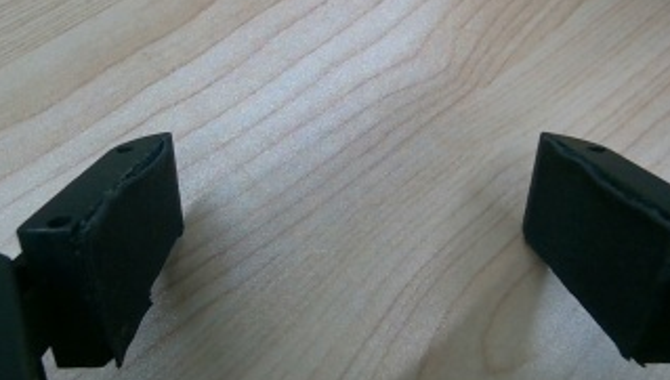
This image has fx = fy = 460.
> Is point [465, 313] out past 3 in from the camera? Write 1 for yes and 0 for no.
1
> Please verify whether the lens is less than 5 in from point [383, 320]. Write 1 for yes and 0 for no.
1
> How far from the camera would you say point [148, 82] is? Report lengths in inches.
It's roughly 4.5 in from the lens.
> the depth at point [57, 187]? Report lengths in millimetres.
Roughly 103 mm from the viewpoint.
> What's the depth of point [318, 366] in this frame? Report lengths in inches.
Roughly 3.6 in from the viewpoint.
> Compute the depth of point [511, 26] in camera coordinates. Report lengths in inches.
4.9 in, roughly.
